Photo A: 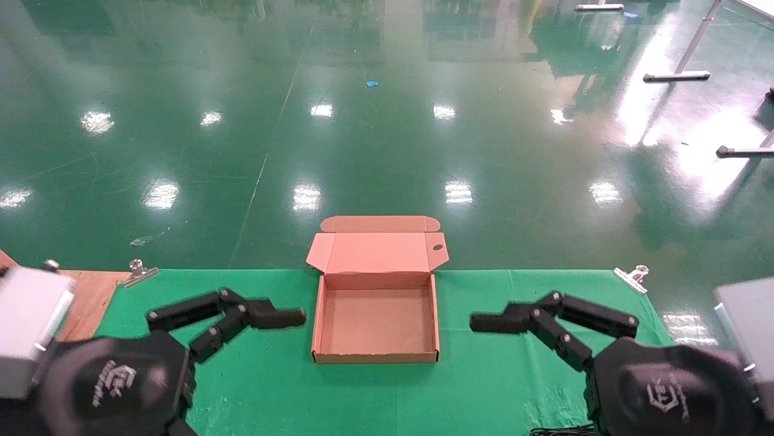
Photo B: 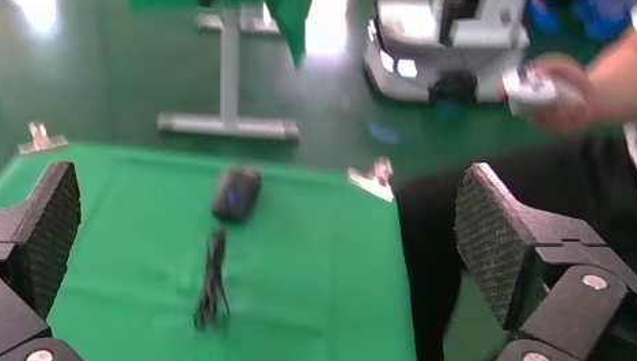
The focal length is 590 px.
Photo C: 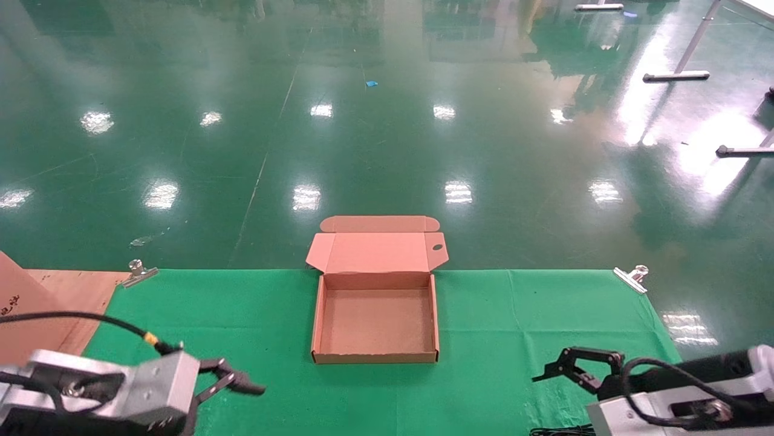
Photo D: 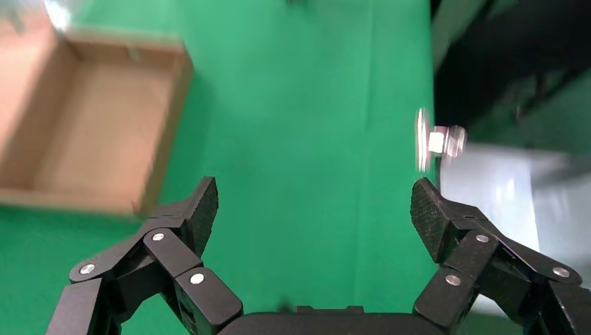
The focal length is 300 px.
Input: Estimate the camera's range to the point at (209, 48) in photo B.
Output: Depth: 2.24 meters.
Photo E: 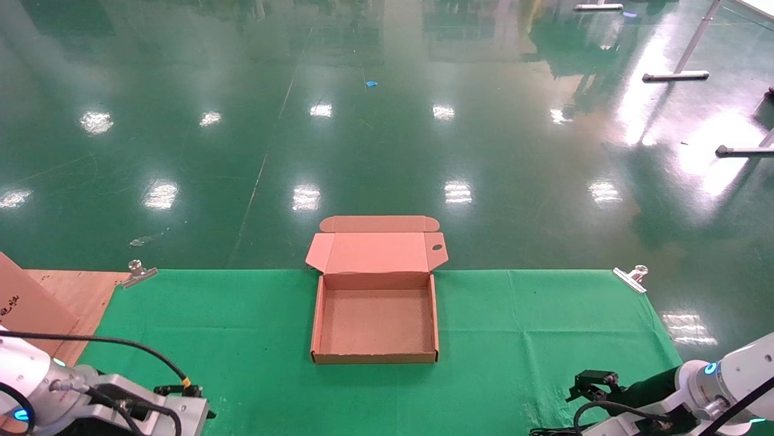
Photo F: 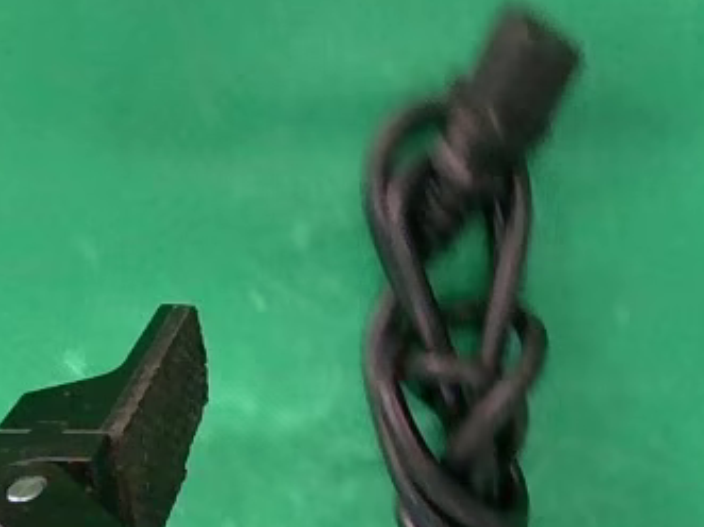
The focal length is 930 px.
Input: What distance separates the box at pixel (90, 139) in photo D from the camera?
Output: About 0.42 meters.
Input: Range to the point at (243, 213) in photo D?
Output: Its depth is about 0.40 meters.
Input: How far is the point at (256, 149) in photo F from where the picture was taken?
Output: Roughly 0.24 meters from the viewpoint.
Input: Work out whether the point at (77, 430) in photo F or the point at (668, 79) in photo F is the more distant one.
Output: My answer is the point at (668, 79) in photo F.
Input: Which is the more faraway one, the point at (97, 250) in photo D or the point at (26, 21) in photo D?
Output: The point at (26, 21) in photo D is further away.
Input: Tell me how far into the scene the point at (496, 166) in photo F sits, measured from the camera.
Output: Around 0.21 meters.
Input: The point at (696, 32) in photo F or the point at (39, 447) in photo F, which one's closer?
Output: The point at (39, 447) in photo F is nearer.
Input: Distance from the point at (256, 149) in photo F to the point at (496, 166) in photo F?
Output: roughly 0.06 meters
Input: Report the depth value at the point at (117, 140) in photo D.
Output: Its depth is about 0.42 meters.
